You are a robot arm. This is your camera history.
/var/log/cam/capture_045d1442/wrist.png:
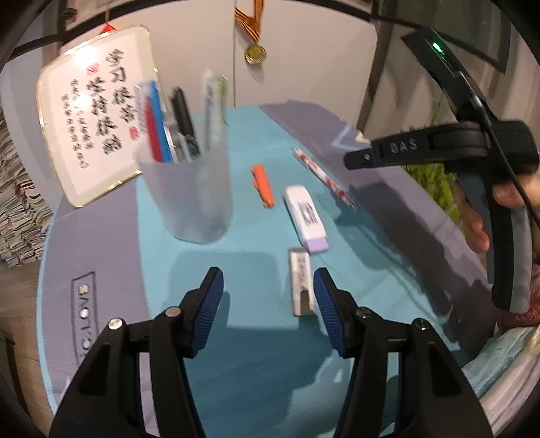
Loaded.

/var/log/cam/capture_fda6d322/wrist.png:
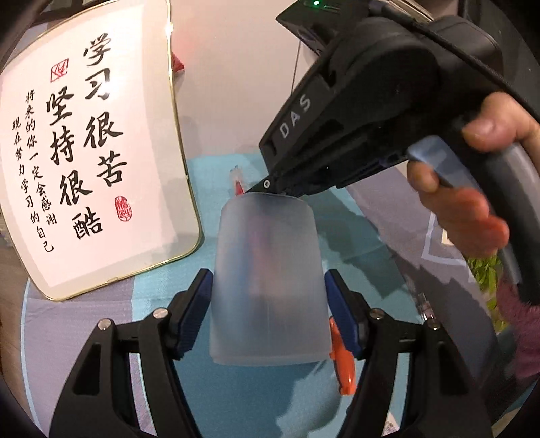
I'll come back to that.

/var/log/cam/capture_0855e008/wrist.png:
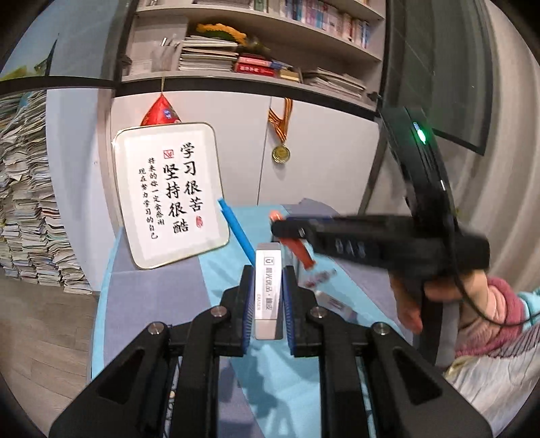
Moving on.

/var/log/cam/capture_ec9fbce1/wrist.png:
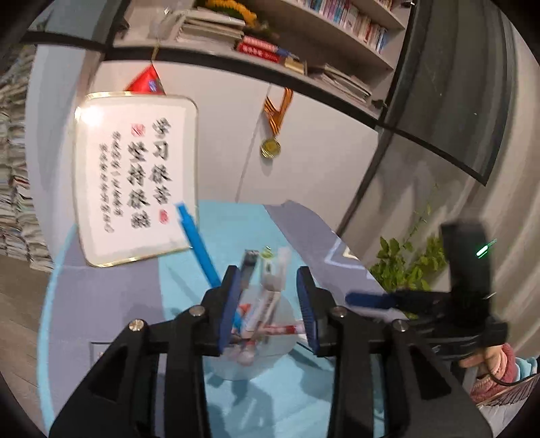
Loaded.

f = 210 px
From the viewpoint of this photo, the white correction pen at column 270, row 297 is 0.157 m away.
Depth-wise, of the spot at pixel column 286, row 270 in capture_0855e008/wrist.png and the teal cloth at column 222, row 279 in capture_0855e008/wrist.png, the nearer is the spot at pixel column 286, row 270 in capture_0855e008/wrist.png.
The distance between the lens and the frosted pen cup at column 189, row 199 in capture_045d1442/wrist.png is 0.142 m.
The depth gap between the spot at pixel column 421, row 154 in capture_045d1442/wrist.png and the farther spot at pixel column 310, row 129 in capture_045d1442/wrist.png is 0.256 m.
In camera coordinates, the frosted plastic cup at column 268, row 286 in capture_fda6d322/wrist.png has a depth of 0.096 m.
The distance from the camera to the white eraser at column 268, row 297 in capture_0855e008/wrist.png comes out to 0.112 m.
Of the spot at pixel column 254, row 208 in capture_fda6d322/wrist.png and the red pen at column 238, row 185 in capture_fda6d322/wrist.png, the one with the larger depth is the red pen at column 238, row 185 in capture_fda6d322/wrist.png.
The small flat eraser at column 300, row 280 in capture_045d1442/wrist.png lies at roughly 0.162 m from the camera.
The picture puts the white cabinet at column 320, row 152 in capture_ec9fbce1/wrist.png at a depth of 0.709 m.
